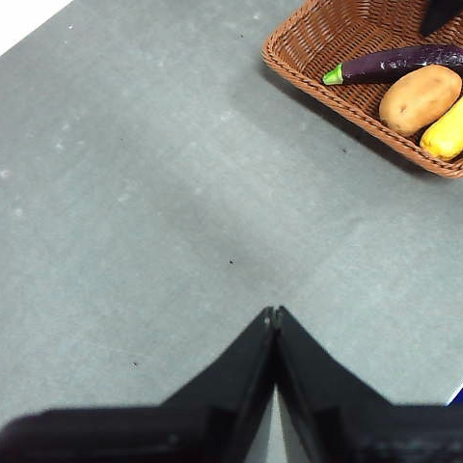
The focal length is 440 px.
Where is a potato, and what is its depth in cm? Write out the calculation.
Pixel: (426, 92)
Edges: (389, 128), (449, 68)
Size in pixels = sqrt((449 - 389)**2 + (128 - 68)**2) = 85 px
Actual size ~ 9.2 cm
Depth = focal length * actual size / size in pixels = 440 * 9.2 / 85 = 47.6 cm
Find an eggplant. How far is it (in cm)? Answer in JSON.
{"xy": [381, 67], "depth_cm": 51.8}
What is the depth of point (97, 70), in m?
0.64
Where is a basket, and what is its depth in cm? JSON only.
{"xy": [328, 33], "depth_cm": 58.1}
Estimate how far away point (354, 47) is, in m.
0.58
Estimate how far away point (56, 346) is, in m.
0.48
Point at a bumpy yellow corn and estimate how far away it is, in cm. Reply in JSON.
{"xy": [450, 134], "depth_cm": 45.0}
